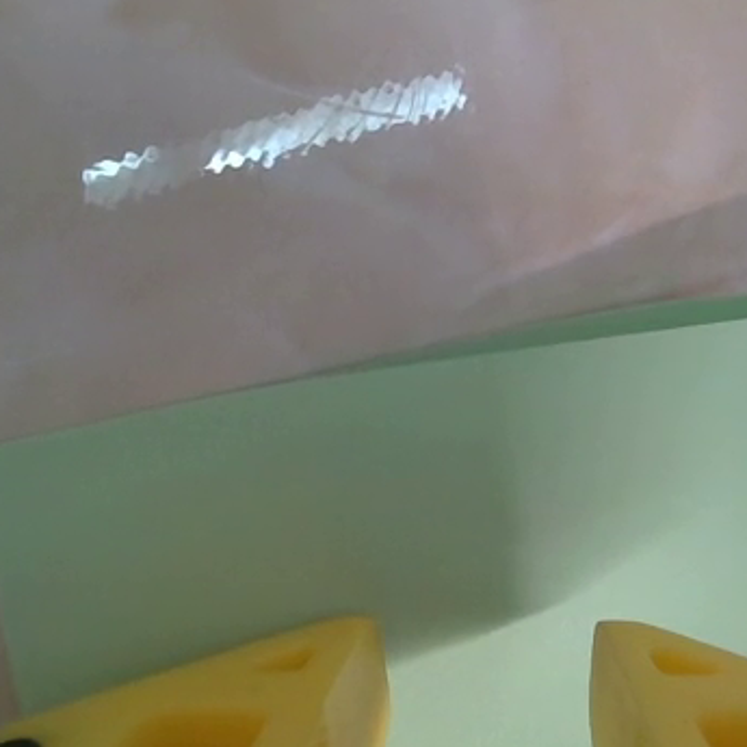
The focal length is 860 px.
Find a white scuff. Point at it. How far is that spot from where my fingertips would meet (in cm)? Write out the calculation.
Where the fingertips would meet: pixel (482, 658), depth ≈ 9.4 cm
White scuff: pixel (343, 118), depth ≈ 7.8 cm
Ahead = object depth − fingertip depth = 7.8 − 9.4 = -1.6 cm
Right of the fingertips ≈ -1.3 cm
Down from the fingertips ≈ -5.5 cm
Distance = √(ahead² + right² + down²) = √((-1.6)² + (-1.3)² + (-5.5)²) = 5.9 cm
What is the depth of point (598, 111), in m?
0.09
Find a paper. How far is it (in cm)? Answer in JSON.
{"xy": [501, 492], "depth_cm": 9.6}
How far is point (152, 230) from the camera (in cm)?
7.1
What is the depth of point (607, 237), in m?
0.10
